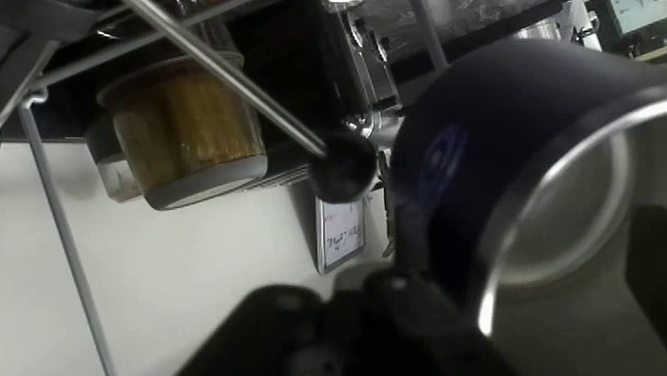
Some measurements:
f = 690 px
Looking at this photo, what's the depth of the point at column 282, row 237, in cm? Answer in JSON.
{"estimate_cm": 108.0}

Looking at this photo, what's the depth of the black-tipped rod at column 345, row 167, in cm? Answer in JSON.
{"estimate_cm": 21.3}

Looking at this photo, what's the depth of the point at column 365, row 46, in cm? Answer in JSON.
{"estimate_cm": 86.8}

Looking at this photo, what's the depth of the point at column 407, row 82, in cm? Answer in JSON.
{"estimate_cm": 137.0}

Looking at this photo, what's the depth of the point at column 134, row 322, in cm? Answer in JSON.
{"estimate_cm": 69.9}

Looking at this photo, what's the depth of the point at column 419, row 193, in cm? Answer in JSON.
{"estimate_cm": 17.0}

